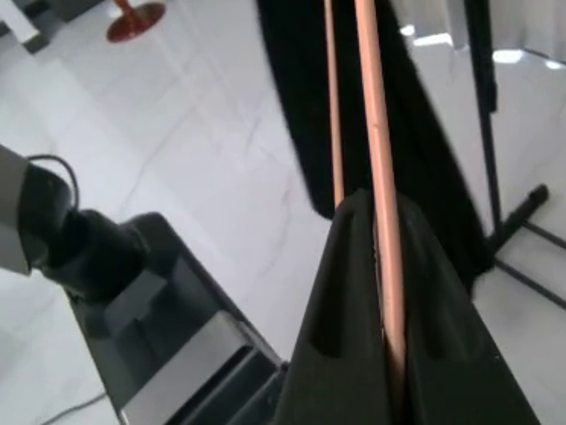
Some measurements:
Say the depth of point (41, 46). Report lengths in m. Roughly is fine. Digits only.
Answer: 3.6
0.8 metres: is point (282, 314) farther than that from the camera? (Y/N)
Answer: Y
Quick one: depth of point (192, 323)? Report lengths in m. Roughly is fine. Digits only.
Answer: 0.5
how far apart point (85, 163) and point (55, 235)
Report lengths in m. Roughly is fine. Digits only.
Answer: 2.0
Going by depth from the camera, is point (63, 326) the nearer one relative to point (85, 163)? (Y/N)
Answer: Y
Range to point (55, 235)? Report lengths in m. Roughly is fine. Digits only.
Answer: 0.5
